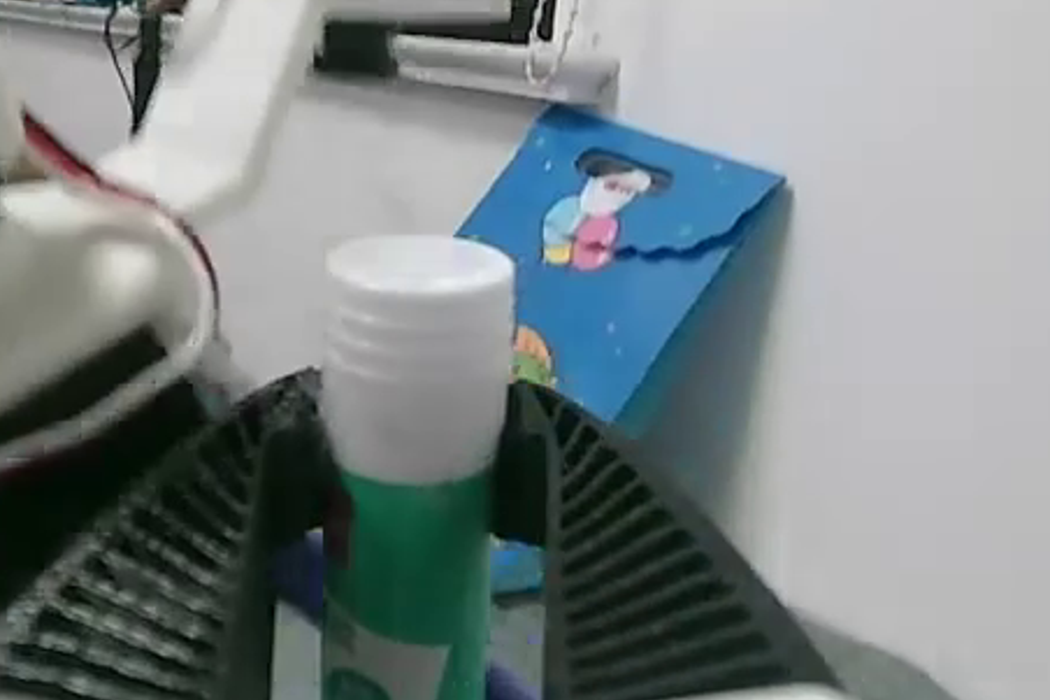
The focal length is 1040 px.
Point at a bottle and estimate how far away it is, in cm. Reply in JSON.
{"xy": [419, 338], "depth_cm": 11.2}
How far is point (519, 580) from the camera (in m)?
0.504
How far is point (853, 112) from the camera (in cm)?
51.0
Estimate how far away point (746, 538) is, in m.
0.553
